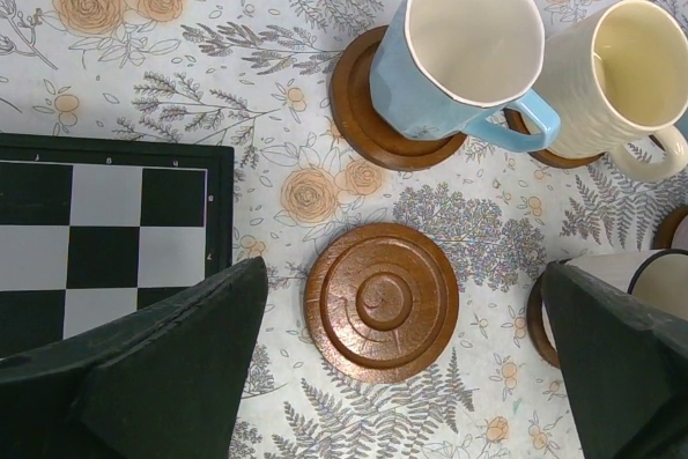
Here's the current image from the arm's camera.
Please work out how wide the orange-brown coaster at [381, 288] is. Tell me briefly.
For the orange-brown coaster at [381, 288], the width is 10.9 centimeters.
I want to know how far the light blue cup at [459, 52] is from the camera. Tell me briefly.
The light blue cup at [459, 52] has a depth from the camera of 33.3 centimeters.
